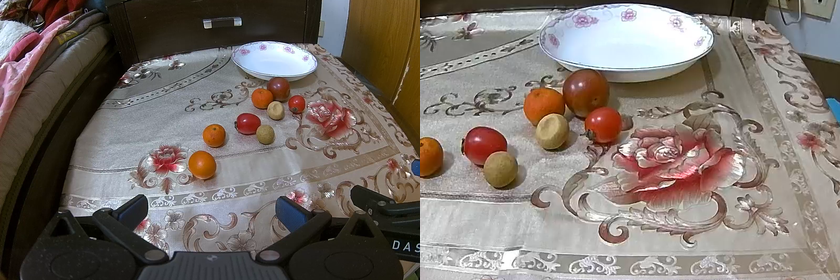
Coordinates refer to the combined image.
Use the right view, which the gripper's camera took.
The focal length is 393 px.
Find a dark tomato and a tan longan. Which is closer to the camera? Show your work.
Dark tomato: pixel (585, 94), depth ≈ 31.7 cm
Tan longan: pixel (501, 168), depth ≈ 26.6 cm
Compare the depths: 26.6 < 31.7
Closer to the camera: tan longan
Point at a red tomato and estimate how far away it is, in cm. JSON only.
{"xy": [485, 146], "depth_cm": 27.7}
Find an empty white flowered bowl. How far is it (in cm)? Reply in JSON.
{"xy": [625, 40], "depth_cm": 43.5}
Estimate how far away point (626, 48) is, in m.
0.423
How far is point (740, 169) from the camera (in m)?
0.297
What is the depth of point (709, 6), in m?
0.480
